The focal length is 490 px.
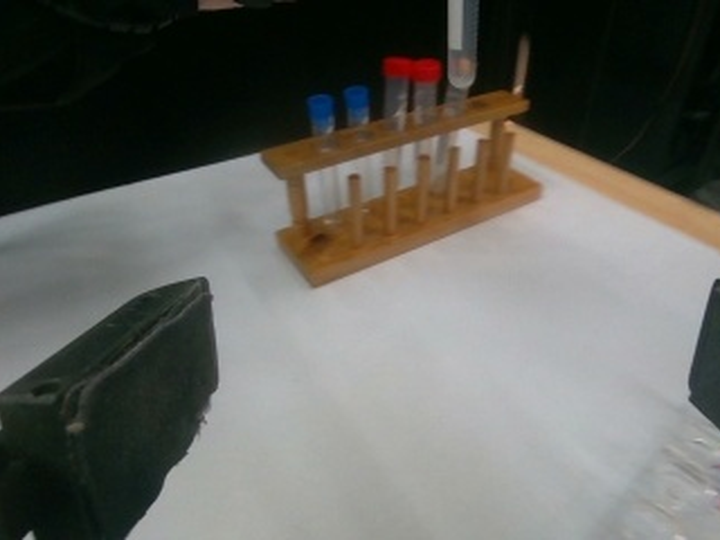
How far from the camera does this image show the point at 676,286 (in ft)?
1.13

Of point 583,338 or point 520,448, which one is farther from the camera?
point 583,338

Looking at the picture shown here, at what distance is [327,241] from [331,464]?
182mm

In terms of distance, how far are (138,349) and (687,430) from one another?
288mm

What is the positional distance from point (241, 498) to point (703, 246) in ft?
1.28

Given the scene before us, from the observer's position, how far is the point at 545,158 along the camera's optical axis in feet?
1.85

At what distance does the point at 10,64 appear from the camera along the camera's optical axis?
296mm

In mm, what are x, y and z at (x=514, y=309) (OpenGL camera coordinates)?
(109, -28, -337)

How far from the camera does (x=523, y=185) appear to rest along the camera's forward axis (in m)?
0.44

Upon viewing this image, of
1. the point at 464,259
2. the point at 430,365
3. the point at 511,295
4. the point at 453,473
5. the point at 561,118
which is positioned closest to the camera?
the point at 453,473

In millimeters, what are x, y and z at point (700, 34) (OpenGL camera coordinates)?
(862, 596, -1158)

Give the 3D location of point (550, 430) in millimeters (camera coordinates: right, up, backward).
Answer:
(104, -88, -259)

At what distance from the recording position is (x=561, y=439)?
9.98 inches

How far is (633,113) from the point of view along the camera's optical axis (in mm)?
1345

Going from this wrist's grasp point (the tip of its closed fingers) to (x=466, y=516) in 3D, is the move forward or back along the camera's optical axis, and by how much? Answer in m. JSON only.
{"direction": "forward", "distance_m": 0.115}

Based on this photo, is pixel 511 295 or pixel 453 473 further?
pixel 511 295

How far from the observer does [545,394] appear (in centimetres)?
27.8

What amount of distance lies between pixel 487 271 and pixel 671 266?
146mm

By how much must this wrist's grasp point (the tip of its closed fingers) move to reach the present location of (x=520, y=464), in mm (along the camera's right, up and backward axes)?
(64, -94, -134)

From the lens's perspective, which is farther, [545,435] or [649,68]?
[649,68]

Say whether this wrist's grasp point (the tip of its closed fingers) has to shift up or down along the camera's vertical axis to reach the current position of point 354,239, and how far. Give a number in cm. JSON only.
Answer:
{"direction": "up", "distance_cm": 3.0}

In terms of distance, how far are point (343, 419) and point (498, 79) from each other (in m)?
1.44

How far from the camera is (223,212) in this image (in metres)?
0.46

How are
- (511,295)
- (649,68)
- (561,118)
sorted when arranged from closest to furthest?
(511,295) → (649,68) → (561,118)

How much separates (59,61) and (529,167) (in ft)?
1.35

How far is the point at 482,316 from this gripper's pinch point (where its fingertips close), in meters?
0.23

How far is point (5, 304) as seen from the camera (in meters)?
0.38
